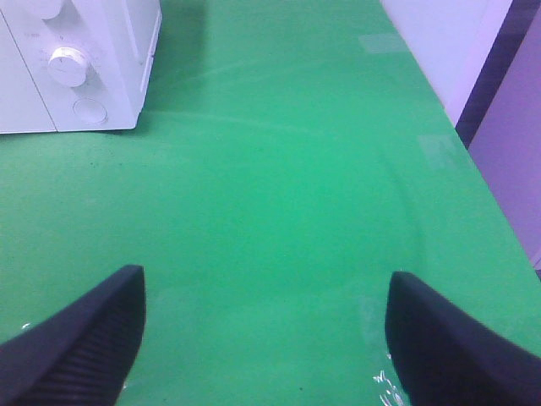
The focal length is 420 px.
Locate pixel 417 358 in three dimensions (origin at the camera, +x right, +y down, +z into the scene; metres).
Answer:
(0.034, 0.040, 0.100)

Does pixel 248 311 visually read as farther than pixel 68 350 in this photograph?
Yes

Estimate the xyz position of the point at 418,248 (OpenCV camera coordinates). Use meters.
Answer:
(0.147, 0.060, 0.423)

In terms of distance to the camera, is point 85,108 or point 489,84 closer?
point 85,108

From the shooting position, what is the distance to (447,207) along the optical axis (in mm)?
457

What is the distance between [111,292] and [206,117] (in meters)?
0.469

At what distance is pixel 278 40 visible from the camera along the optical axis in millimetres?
672

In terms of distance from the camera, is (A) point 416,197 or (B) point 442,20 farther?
(B) point 442,20

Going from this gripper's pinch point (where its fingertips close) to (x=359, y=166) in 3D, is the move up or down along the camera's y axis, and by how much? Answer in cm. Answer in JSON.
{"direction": "up", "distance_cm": 5.7}

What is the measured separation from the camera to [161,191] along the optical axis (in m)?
0.467

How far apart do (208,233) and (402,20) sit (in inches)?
19.25

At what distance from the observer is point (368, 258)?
1.360ft

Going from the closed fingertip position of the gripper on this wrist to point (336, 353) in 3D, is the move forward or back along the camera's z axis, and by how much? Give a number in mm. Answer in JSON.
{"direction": "forward", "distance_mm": 235}

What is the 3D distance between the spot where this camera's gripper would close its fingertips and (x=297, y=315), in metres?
0.270

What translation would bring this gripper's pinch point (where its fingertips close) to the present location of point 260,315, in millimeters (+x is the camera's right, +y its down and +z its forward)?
(-9, 82, 256)

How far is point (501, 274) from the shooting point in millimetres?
405

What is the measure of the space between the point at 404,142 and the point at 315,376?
303 millimetres

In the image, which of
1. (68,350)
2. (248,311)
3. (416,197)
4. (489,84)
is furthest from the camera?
(489,84)

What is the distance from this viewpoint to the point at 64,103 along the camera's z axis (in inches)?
18.42

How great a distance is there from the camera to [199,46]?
2.153ft

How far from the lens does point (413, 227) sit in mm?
439

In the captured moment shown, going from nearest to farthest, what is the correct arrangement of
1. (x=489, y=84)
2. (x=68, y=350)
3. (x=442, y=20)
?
(x=68, y=350) → (x=442, y=20) → (x=489, y=84)

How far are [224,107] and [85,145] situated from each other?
0.177 m

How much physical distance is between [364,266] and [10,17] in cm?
40.2

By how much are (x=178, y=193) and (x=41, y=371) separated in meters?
0.407

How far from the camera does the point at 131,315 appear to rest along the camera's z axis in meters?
0.103

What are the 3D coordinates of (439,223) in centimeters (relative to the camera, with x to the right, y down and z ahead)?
(17.6, 3.7, 44.2)
